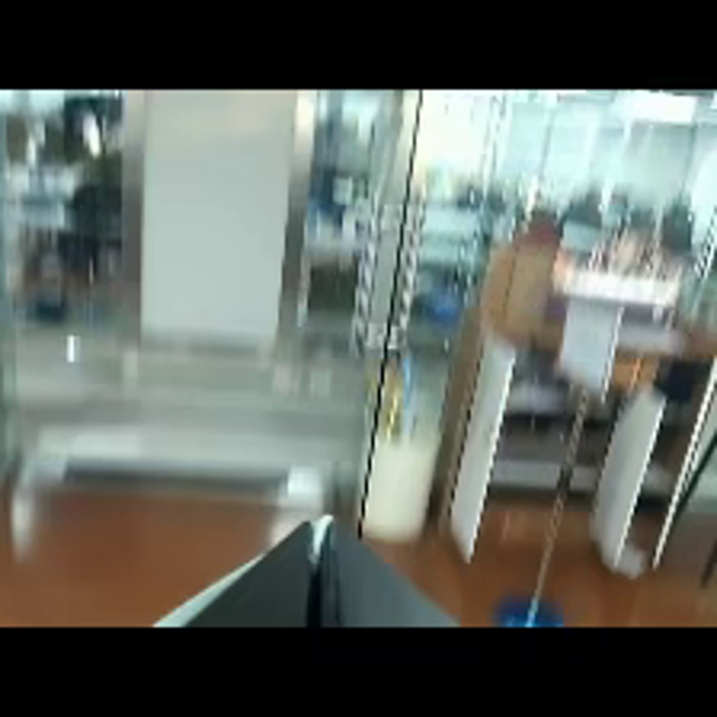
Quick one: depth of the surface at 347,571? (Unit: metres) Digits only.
0.158
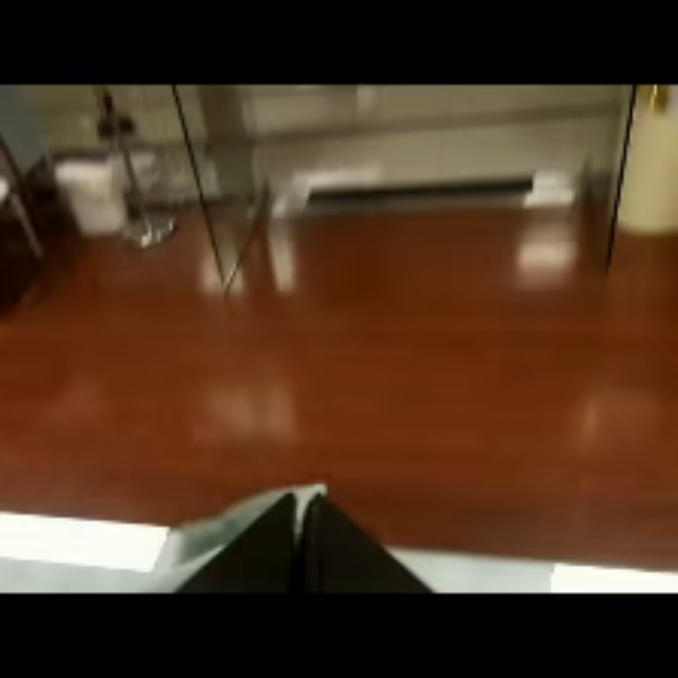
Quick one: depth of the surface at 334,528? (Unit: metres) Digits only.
0.169
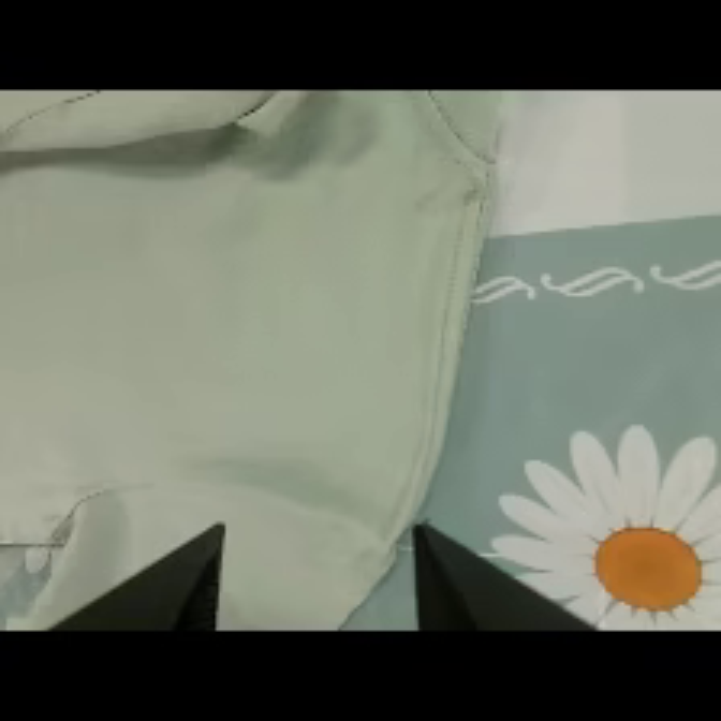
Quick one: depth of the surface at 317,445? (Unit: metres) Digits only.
0.332
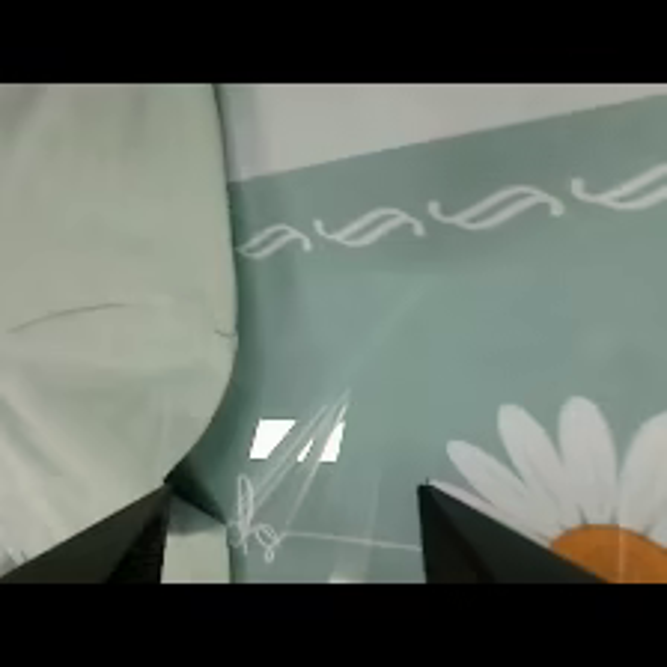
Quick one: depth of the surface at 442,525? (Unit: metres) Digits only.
0.173
